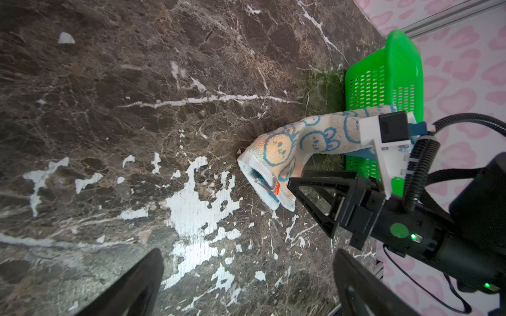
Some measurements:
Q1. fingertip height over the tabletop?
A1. I'd estimate 5.1 inches.

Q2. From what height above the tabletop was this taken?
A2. It's 8.1 inches up.

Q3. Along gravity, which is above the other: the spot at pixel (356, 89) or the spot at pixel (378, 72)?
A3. The spot at pixel (378, 72) is higher.

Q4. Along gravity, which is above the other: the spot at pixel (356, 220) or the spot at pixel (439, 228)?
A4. The spot at pixel (439, 228) is higher.

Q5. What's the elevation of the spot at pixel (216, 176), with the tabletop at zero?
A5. Its height is 0.0 inches.

